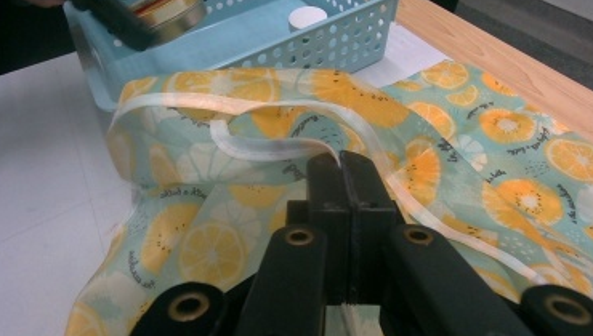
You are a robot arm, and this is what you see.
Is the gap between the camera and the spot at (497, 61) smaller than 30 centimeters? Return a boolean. false
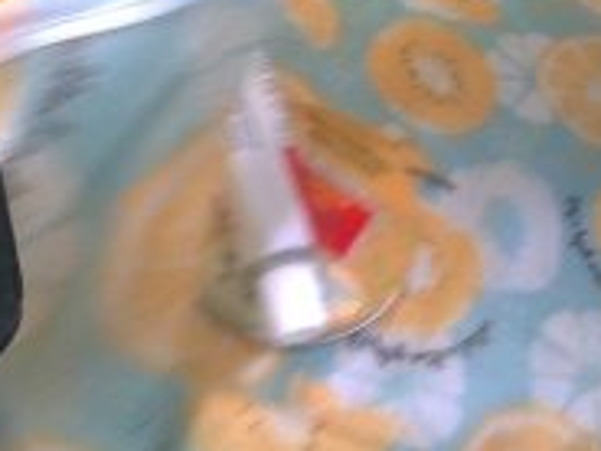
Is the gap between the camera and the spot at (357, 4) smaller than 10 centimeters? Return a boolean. false
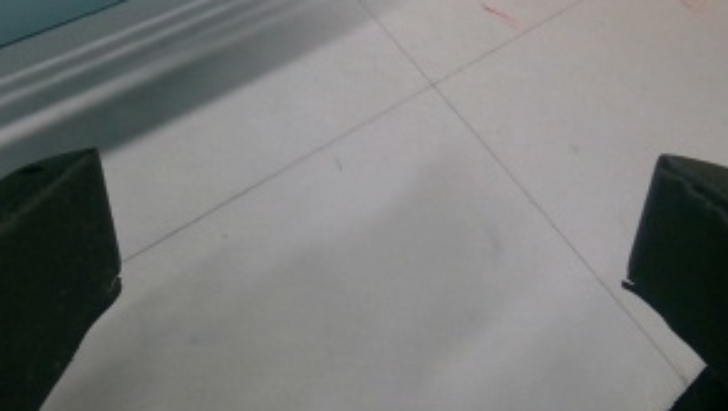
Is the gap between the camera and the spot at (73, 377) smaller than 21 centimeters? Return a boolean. true
